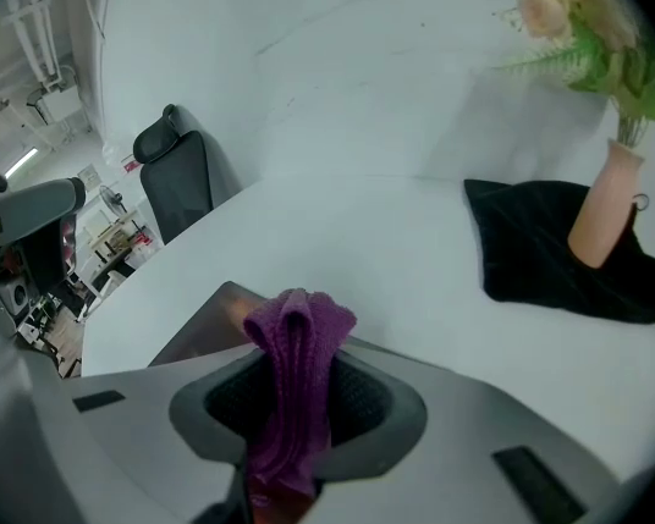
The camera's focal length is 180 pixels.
Q: How far from pixel [350, 104] is pixel [440, 153] in centimeters? Answer in a sentence.
A: The direct distance between pixel [440, 153] and pixel [350, 104] works out to 18 cm.
Q: How far does pixel [259, 103] lie from the point of view of this shot in centimeters? Answer in a sentence.
A: The distance from the camera to pixel [259, 103] is 33 cm.
Q: Determine whether pixel [440, 153] or pixel [462, 275] is closer to the camera. Answer in a sentence.
A: Of the two, pixel [440, 153] and pixel [462, 275], the one nearest the camera is pixel [462, 275].
Q: What distance is pixel [350, 104] from the camera at in centimeters? Answer in a sentence.
A: Pixel [350, 104] sits 27 cm from the camera.
Q: Between pixel [365, 257] and pixel [331, 87], how much farther out is the latter in centimeters? Answer in a sentence.
A: Measured from the camera, pixel [331, 87] sits behind pixel [365, 257] by 6 cm.
Q: How far are pixel [365, 257] and pixel [331, 87] from each other in centimeters? Answer in a sentence.
A: The Euclidean distance from pixel [365, 257] to pixel [331, 87] measures 31 cm.
Q: depth of pixel [282, 183]
I need it in centimeters. Answer in a sentence.
A: Pixel [282, 183] lies at roughly 43 cm from the camera.
